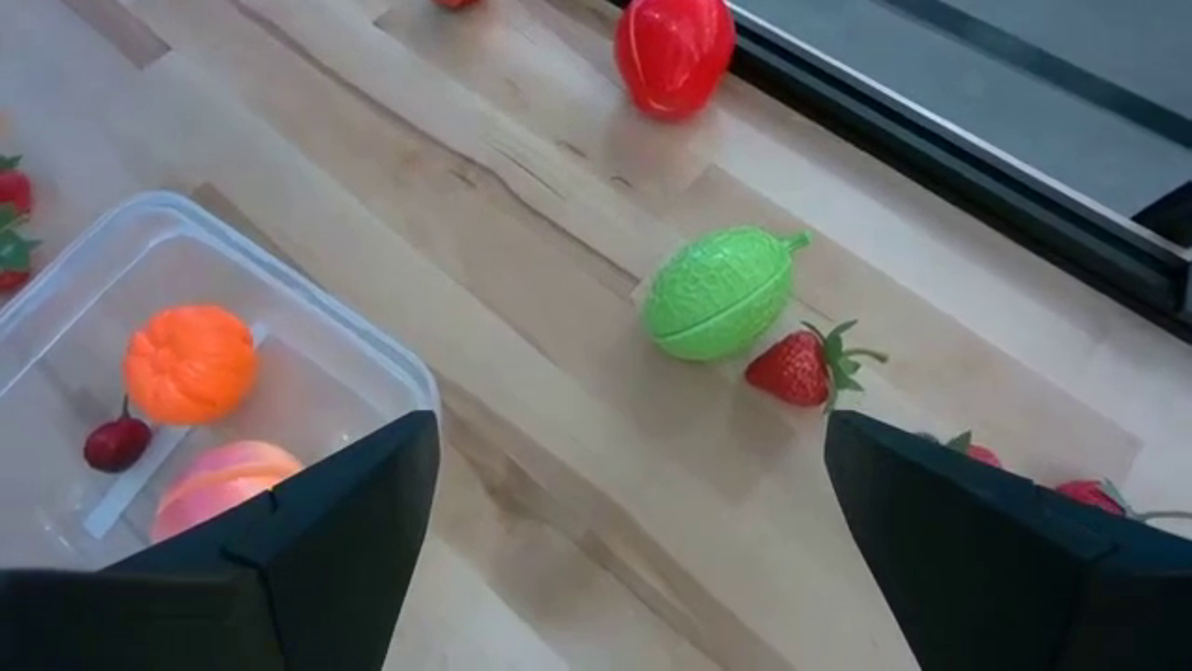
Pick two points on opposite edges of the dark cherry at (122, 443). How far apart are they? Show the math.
Physical size ≈ 2.1 cm
Edge pixels: (102, 425), (139, 459)
Size in pixels = √((139 − 102)² + (459 − 425)²) = 50 px
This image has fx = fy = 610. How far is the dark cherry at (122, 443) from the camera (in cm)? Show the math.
Depth = focal length × physical size ÷ size in pixels = 610 × 2.1 ÷ 50 = 25.6 cm
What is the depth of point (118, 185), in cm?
33.1
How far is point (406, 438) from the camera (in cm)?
9.1
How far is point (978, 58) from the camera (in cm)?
133.4
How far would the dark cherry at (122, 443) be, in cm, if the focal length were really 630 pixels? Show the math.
Depth = focal length × physical size ÷ size in pixels = 630 × 2.1 ÷ 50 = 26.5 cm
